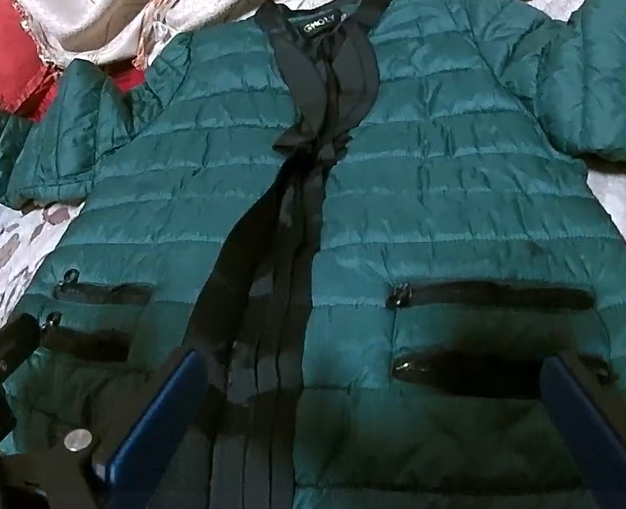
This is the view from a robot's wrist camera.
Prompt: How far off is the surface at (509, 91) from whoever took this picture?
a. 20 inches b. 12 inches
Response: b. 12 inches

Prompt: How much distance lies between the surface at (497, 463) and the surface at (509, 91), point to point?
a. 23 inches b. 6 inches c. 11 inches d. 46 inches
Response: c. 11 inches

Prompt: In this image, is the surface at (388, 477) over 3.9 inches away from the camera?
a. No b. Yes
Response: b. Yes

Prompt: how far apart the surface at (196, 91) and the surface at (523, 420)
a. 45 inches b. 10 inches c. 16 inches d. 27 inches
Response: c. 16 inches

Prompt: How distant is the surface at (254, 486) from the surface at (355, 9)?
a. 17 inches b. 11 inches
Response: a. 17 inches

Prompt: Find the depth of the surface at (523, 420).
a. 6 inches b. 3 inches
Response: a. 6 inches

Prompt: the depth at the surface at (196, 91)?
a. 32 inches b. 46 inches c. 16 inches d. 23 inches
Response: c. 16 inches

